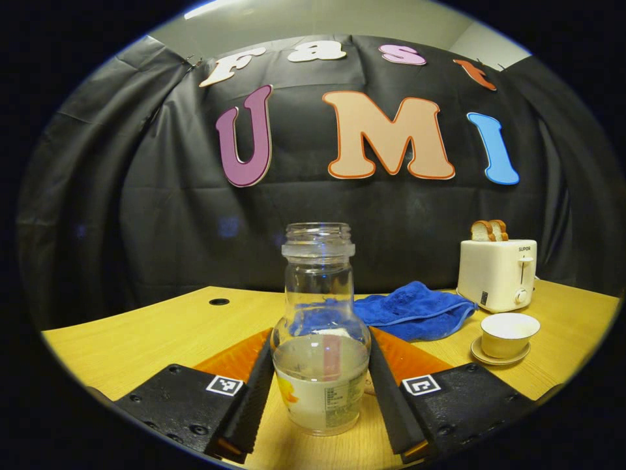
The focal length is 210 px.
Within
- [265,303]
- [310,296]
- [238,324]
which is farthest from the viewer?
[265,303]

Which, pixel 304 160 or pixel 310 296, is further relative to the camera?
pixel 304 160

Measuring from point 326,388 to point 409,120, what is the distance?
2.078 ft

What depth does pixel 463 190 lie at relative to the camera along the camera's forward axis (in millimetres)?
452

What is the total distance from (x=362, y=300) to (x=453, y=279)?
27.0cm

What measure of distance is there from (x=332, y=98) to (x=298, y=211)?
1.272 ft

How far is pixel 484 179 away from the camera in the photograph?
0.429 m

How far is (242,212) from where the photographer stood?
544mm

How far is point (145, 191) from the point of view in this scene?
1.859ft

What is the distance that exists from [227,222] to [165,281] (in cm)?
34.7

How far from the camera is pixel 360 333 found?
0.100m

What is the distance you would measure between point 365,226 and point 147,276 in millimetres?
763

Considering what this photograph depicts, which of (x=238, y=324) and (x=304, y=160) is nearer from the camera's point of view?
(x=238, y=324)

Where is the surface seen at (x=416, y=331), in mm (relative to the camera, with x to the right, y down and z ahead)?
(159, 171, 263)

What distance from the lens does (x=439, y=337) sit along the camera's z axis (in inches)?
9.69

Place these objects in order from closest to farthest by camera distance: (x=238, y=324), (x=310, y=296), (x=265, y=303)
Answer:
1. (x=310, y=296)
2. (x=238, y=324)
3. (x=265, y=303)

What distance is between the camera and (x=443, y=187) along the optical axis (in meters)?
0.456

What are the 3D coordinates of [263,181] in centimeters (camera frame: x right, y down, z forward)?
(-13.0, -15.8, 52.1)

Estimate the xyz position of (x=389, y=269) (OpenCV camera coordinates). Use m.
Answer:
(0.193, 0.100, 0.493)

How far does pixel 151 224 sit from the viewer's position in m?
0.568

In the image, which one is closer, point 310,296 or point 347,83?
point 310,296

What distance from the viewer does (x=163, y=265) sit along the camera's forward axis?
1.885ft

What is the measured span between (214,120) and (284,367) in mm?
760
